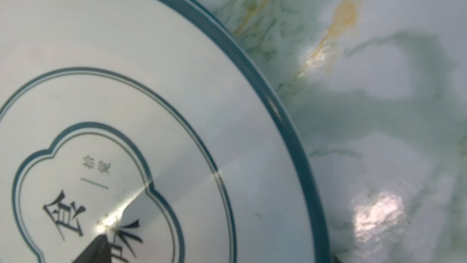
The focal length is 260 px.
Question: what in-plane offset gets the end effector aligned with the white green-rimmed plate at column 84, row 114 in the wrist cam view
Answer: 4.4 cm left and 3.9 cm up to line up with the white green-rimmed plate.

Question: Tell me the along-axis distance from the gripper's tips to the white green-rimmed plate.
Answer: Approximately 2.4 cm.

